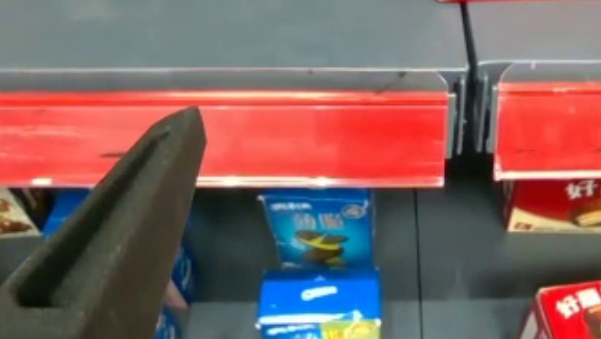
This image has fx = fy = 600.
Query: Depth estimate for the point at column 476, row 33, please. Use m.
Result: Depth: 0.235 m.
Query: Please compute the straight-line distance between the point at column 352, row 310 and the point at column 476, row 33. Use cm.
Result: About 29.3 cm apart.
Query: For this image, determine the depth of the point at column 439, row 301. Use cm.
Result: Somewhere near 58.5 cm.
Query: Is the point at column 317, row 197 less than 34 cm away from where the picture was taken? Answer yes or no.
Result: no
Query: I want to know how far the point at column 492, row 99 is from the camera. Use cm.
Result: I'd estimate 22.7 cm.
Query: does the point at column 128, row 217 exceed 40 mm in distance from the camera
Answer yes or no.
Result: yes
